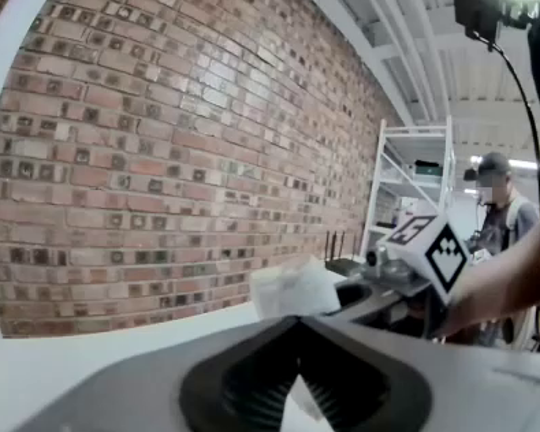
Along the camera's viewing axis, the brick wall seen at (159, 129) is 62.5 centimetres out.
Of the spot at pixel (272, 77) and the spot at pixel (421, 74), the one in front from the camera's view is the spot at pixel (272, 77).
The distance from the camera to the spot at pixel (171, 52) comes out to 57.8 centimetres.
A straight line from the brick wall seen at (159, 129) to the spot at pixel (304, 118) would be 74.7 centimetres long.
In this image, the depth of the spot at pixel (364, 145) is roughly 156.1 centimetres.
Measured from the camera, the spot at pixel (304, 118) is 105.6 centimetres away.
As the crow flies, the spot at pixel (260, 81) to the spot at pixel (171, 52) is 40.0 centimetres.
